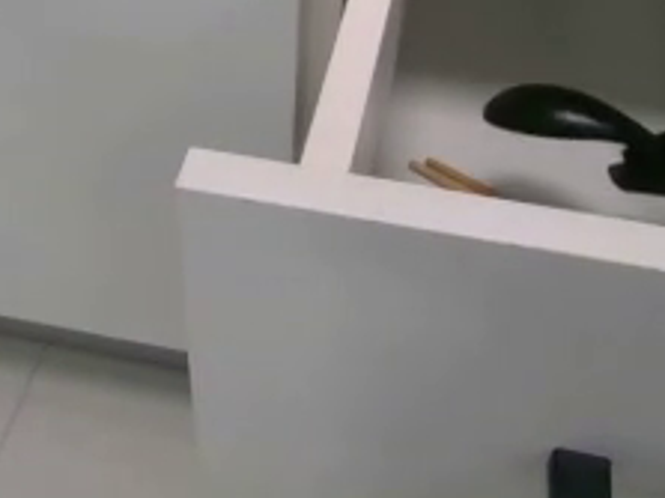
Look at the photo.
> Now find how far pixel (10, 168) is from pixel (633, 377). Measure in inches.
Just about 17.4 in.
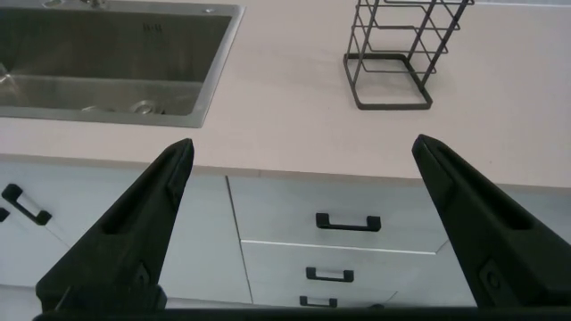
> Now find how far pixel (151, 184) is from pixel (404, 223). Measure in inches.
Just about 16.6 in.
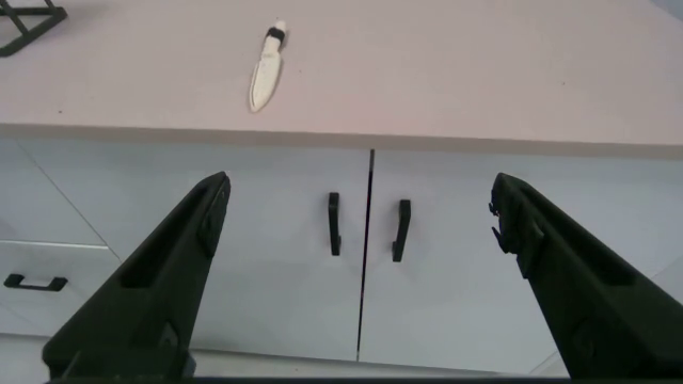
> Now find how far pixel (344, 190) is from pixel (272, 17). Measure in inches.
Just about 9.5 in.
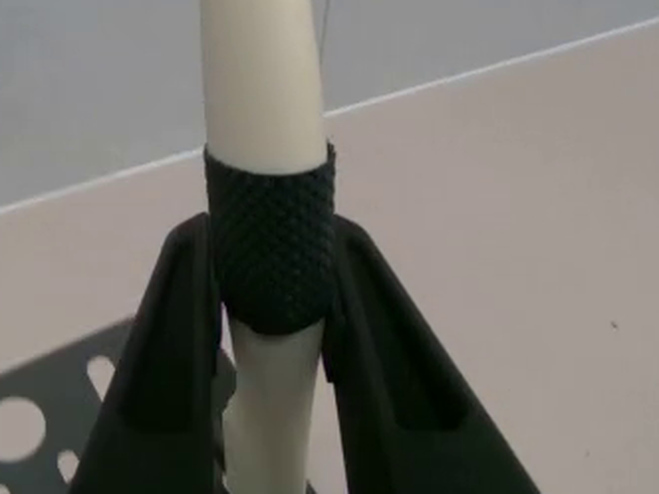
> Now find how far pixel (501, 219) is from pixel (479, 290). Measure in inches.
Just about 3.6 in.
